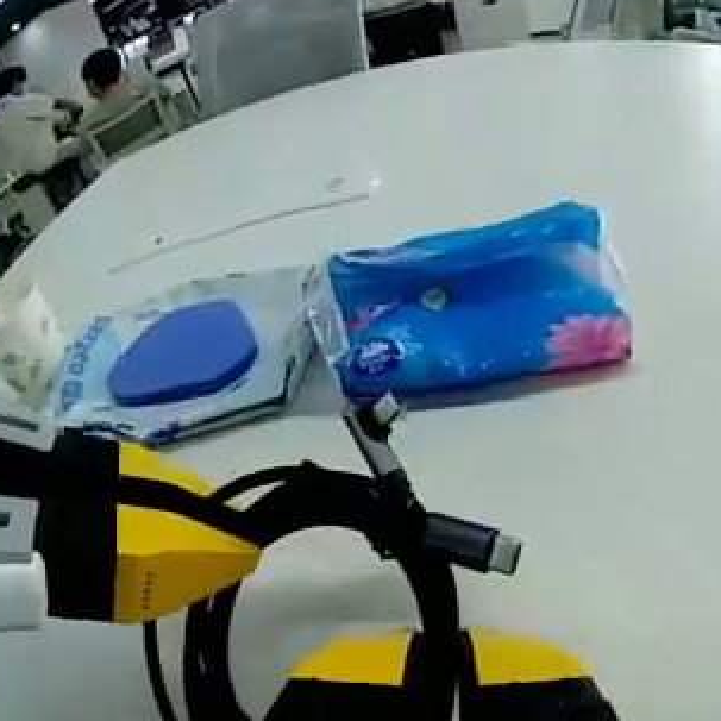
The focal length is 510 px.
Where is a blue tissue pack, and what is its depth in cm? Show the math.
Pixel: (484, 315)
Edge pixels: (342, 327), (616, 278)
Size in the image = sqrt((616 - 342)**2 + (327 - 278)**2) = 278 px
Physical size ~ 13.1 cm
Distance = focal length * physical size / size in the image = 510 * 13.1 / 278 = 24.0 cm
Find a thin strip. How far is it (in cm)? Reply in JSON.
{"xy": [246, 227], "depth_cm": 40.8}
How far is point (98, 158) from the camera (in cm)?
206.9
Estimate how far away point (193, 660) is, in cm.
13.5
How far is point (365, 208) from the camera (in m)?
0.374
